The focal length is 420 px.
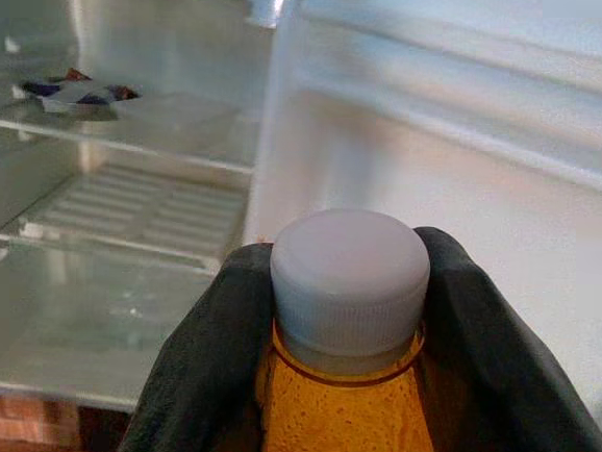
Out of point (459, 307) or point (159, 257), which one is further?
point (159, 257)

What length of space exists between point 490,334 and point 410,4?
8.48 inches

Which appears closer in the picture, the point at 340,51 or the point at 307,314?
the point at 307,314

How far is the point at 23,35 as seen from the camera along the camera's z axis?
1.900 feet

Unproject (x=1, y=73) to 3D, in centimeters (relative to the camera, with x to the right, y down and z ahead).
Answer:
(-38.6, -19.7, 55.2)

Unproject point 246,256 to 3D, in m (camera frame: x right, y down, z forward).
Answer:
(-0.010, 0.006, 0.081)

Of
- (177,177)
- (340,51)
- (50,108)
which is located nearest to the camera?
(340,51)

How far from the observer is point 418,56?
8.88 inches

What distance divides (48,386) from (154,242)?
301 millimetres

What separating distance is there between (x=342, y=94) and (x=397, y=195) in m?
0.09

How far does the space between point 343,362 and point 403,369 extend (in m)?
0.01

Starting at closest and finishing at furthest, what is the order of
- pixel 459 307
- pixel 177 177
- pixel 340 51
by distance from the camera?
pixel 459 307, pixel 340 51, pixel 177 177

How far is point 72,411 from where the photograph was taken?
71.3cm

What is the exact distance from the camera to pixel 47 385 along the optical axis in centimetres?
67.3

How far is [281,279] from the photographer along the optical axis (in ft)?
0.23

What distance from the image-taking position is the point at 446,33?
21.9cm

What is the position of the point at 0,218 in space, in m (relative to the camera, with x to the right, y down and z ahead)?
(-0.424, -0.011, 0.601)

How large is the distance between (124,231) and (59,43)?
0.31m

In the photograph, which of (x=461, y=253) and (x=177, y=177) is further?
(x=177, y=177)

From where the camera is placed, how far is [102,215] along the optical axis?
0.66 metres

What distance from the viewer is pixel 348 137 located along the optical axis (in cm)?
31.8

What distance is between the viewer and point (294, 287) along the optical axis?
0.07 metres

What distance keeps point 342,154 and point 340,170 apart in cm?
1.4
